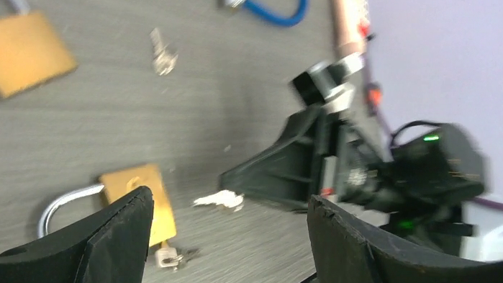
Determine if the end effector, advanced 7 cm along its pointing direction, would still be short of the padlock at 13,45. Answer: yep
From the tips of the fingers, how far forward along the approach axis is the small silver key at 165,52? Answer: About 20.1 cm, forward only.
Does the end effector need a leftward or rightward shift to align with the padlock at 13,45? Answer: The answer is left.
